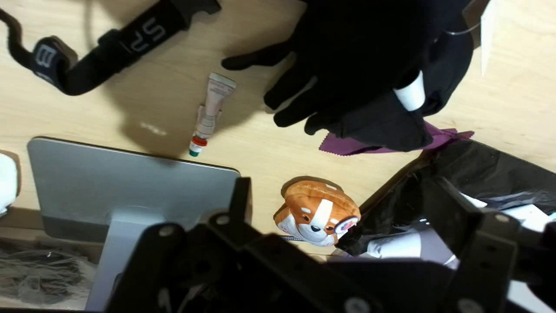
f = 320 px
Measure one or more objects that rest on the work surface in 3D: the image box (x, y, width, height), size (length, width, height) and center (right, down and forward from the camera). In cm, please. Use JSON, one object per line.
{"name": "small ointment tube", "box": [190, 73, 46, 83], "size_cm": [8.1, 2.5, 2.3], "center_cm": [-7.4, -4.7, 33.9]}

